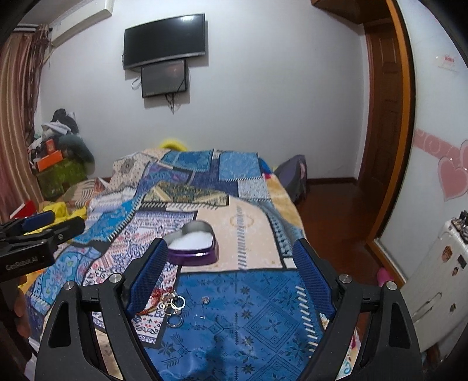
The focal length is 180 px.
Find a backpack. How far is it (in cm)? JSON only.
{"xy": [292, 176], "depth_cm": 144.5}
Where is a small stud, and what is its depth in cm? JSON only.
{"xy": [205, 299], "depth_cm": 21.2}
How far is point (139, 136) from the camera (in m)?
1.468
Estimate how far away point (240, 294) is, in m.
0.216
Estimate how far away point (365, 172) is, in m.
1.629
